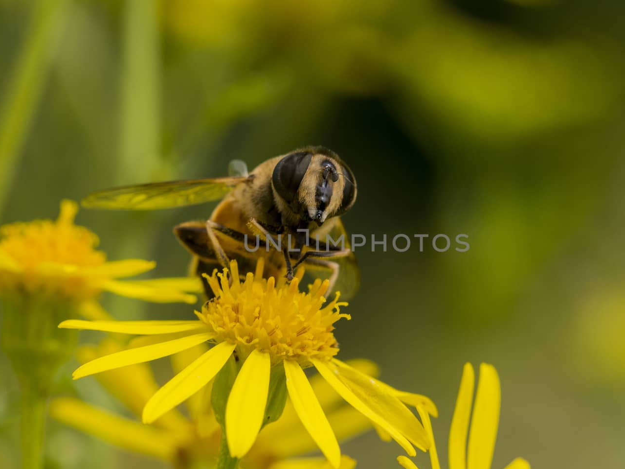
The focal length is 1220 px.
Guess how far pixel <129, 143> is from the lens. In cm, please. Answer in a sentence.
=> The range from the camera to pixel <129, 143> is 9.4 cm.
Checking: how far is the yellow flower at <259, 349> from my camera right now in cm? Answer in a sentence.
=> The distance from the camera to the yellow flower at <259, 349> is 6.4 cm.
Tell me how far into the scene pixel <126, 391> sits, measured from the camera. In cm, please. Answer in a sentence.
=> The distance between the camera and pixel <126, 391> comes out to 7.1 cm.
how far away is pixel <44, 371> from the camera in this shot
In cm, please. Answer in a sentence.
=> The z-distance from the camera to pixel <44, 371> is 6.8 cm.
